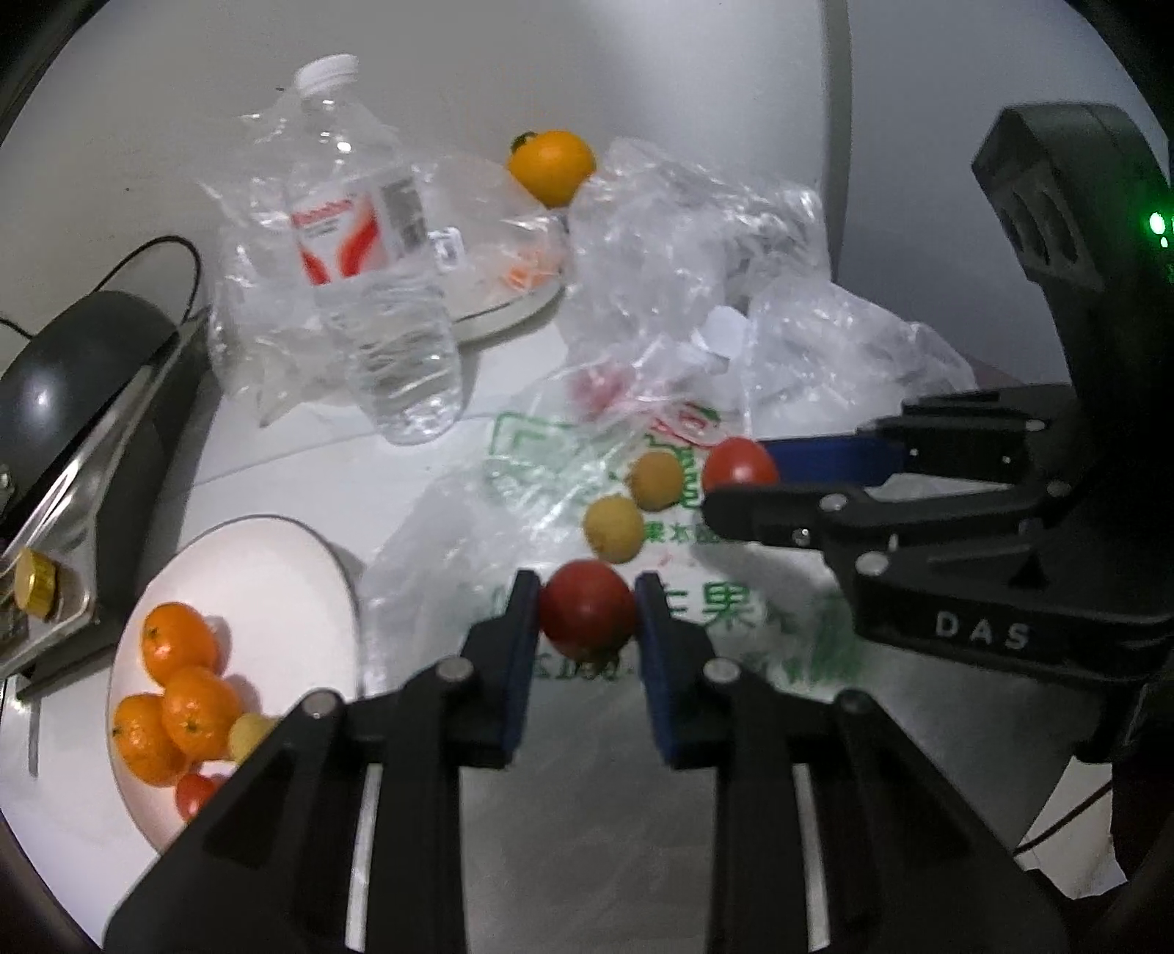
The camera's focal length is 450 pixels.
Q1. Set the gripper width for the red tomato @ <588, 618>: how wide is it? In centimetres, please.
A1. 2.5 centimetres.

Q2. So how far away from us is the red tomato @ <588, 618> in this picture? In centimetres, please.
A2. 10.4 centimetres.

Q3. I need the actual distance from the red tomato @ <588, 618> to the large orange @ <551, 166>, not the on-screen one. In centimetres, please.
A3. 44.4 centimetres.

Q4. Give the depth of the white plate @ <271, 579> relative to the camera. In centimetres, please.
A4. 17.5 centimetres.

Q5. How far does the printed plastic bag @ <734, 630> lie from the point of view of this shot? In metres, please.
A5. 0.159 metres.

